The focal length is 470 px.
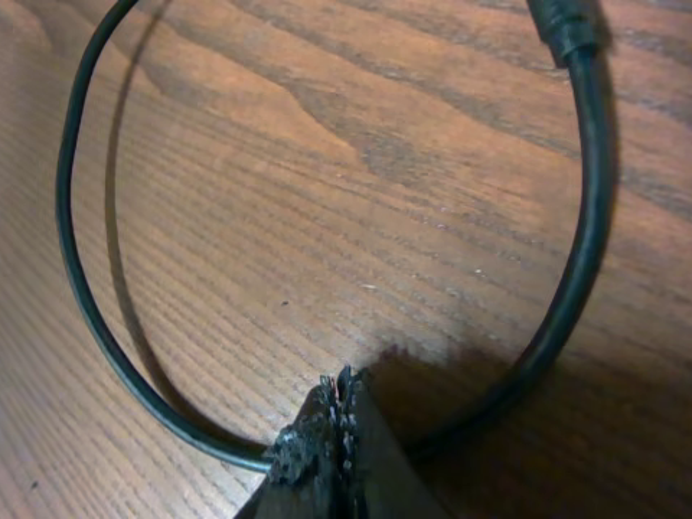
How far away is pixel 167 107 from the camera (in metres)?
0.15

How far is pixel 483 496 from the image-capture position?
90 millimetres

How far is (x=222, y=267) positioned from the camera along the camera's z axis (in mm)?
128

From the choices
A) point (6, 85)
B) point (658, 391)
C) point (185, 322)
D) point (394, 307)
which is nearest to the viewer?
point (658, 391)

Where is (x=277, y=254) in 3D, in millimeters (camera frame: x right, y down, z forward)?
(-18, -1, 122)

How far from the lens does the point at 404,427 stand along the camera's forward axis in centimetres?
9.9

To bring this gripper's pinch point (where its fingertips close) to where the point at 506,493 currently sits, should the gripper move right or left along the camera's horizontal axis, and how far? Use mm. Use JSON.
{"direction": "right", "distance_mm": 33}

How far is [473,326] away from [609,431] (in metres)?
0.03

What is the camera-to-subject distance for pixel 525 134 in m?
0.10

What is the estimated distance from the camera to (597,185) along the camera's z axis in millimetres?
93

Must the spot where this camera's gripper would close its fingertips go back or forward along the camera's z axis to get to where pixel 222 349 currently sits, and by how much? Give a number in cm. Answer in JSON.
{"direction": "forward", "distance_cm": 2.7}

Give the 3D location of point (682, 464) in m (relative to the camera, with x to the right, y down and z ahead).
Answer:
(0.056, 0.034, 0.079)

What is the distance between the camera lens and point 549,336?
0.09 m

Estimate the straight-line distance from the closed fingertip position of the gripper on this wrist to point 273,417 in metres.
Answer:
0.02

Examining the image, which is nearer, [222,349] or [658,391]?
[658,391]

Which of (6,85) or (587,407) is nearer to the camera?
(587,407)

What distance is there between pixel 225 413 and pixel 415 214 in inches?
2.69

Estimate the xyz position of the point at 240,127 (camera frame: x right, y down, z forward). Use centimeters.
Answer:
(-3.1, -3.9, 13.8)

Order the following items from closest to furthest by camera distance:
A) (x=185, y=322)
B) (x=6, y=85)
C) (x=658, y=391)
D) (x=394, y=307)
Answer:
1. (x=658, y=391)
2. (x=394, y=307)
3. (x=185, y=322)
4. (x=6, y=85)

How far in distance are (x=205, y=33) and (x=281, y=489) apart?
0.14 m

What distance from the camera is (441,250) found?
0.343 feet

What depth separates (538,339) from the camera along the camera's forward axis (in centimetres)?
9.1

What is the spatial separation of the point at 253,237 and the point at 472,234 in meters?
0.06

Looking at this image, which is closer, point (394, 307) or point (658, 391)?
point (658, 391)

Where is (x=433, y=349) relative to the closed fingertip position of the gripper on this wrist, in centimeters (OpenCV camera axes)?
(2.2, -1.5, 0.5)

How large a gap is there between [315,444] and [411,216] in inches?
2.23
